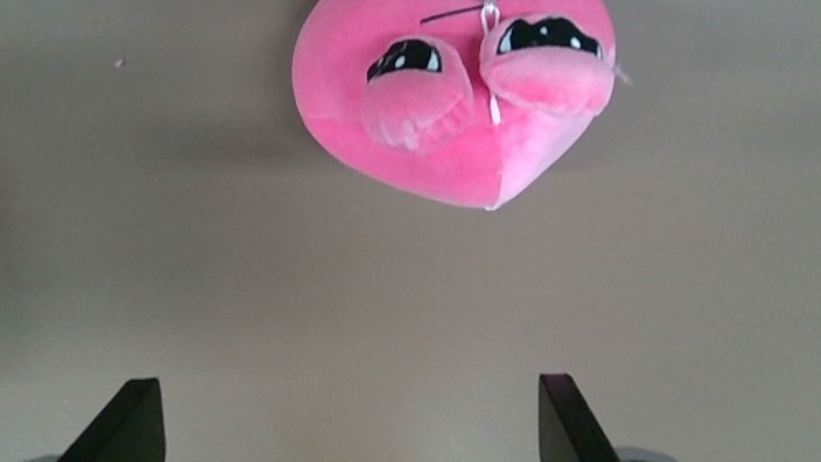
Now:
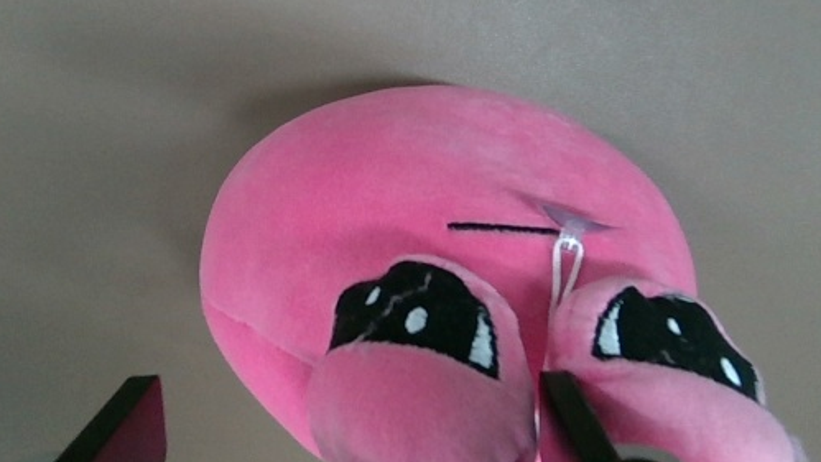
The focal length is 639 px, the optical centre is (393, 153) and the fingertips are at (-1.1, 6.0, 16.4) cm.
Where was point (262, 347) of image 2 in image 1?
[342, 126]
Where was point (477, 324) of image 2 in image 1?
[431, 54]
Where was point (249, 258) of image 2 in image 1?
[319, 80]
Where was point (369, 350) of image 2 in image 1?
[379, 79]
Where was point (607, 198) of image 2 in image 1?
out of view
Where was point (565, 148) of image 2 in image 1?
out of view
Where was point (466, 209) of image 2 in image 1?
[428, 10]
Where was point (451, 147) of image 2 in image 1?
out of view
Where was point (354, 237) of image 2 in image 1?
[371, 44]
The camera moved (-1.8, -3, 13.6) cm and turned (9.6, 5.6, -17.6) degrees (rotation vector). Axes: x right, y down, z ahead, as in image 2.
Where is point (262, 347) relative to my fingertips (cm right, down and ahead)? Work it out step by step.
Same point in image 1: (342, 126)
Lens distortion: small
With the camera's turn undone = (342, 126) rotated by (-9.6, -5.6, 17.6) degrees = (273, 208)
Shift in y = 208 - 347 = -139 px
Pixels from centre = 208 - 153 = 55 px
Depth = (focal length · move down - pixels from centre · move ahead) / shift = (639 · (-3) - 55 · 13.6) / (-139) = (-1917 - 748) / (-139) = -2665 / (-139) = 19.2 cm
Right of the camera = (x - centre x) · depth / focal length = (262 - 393) · 19.2 / 639 = -3.9 cm
Down from the camera = (y - centre y) · depth / focal length = (347 - 153) · 19.2 / 639 = 5.8 cm
Offset = (right, down, depth) - fingertips = (-3.9, 5.8, 19.2) - (-1.1, 6.0, 16.4) = (-2.8, -0.2, 2.8) cm
Between the fingers? no
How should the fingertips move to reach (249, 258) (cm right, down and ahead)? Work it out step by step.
Same point in image 1: (319, 80)
Lens distortion: small
With the camera's turn undone = (319, 80) rotated by (-9.6, -5.6, 17.6) degrees = (266, 157)
Shift in y = 157 - 258 = -101 px
Pixels from centre = 157 - 153 = 4 px
Depth = (focal length · move down - pixels from centre · move ahead) / shift = (639 · (-3) - 4 · 13.6) / (-101) = (-1917 - 54.4) / (-101) = -1971.4 / (-101) = 19.5 cm
Right of the camera = (x - centre x) · depth / focal length = (249 - 393) · 19.5 / 639 = -4.4 cm
Down from the camera = (y - centre y) · depth / focal length = (258 - 153) · 19.5 / 639 = 3.2 cm
Offset = (right, down, depth) - fingertips = (-4.4, 3.2, 19.5) - (-1.1, 6.0, 16.4) = (-3.3, -2.8, 3.1) cm
Between the fingers? no
